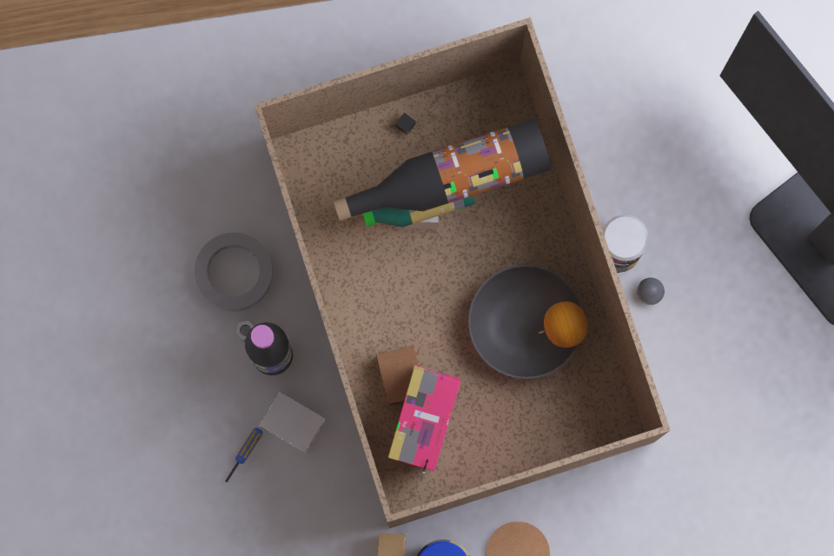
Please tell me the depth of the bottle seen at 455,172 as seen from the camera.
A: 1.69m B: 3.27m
B: 3.27m
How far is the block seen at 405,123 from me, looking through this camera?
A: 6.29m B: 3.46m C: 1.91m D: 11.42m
B: 3.46m
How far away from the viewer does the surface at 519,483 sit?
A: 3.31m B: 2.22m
A: 3.31m
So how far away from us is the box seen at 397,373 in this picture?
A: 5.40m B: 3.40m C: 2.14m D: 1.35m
B: 3.40m
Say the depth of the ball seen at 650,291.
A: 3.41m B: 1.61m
A: 3.41m
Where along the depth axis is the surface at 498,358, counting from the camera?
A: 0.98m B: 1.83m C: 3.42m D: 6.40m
C: 3.42m
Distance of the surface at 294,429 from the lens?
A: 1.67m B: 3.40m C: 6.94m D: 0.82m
B: 3.40m
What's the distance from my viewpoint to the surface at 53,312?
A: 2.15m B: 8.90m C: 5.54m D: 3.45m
D: 3.45m
